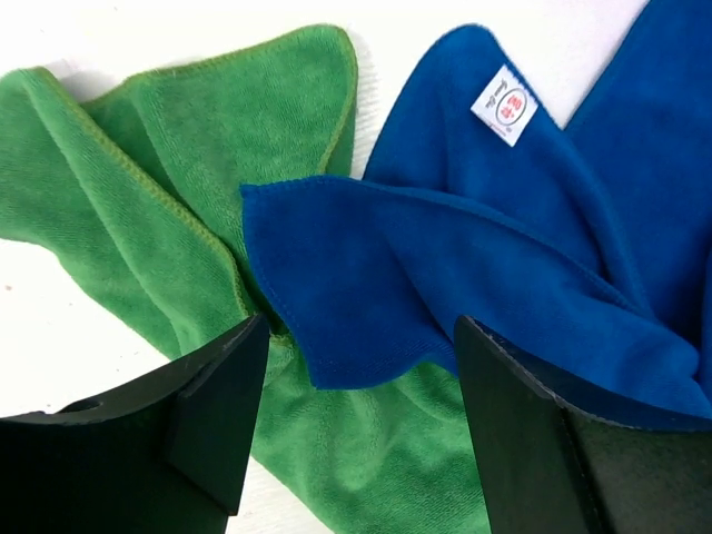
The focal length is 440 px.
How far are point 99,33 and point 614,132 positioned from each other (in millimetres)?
247

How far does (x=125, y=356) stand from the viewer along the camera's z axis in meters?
0.235

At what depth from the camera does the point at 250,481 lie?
0.256 meters

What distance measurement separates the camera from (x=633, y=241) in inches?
8.79

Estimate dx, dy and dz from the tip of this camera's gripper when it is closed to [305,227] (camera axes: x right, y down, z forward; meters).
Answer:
(-0.024, -0.038, 0.037)

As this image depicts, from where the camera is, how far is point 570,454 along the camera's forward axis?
0.223ft

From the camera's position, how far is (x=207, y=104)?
0.646 feet

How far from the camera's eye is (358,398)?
0.691 feet

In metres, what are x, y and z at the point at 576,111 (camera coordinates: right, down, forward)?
(0.103, -0.079, 0.210)

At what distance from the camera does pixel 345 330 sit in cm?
18.8

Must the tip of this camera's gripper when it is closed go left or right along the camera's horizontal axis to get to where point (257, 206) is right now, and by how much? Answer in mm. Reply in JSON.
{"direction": "left", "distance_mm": 41}

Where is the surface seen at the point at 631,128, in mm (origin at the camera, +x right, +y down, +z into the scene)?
(130, -71, 211)

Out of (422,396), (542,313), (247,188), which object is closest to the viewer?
(247,188)

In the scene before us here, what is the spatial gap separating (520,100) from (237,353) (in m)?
0.168

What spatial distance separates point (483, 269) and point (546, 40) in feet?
0.370

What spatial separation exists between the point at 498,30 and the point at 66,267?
236mm

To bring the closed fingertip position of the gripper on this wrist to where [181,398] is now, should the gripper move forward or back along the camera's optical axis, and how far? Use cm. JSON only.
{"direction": "back", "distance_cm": 6.9}

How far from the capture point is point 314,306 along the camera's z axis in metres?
0.185

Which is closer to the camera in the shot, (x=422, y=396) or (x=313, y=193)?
(x=313, y=193)

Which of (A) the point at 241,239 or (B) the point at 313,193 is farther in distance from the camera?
(A) the point at 241,239

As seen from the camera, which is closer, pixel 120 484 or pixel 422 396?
pixel 120 484

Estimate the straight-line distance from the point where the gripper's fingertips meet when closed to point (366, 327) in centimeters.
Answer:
4.7

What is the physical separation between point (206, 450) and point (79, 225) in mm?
158

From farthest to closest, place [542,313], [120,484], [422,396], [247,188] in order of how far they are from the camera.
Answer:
1. [422,396]
2. [542,313]
3. [247,188]
4. [120,484]

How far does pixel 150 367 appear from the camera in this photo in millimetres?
237

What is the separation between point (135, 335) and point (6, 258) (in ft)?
0.242

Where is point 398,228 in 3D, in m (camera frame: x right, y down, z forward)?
(0.015, -0.021, 0.200)
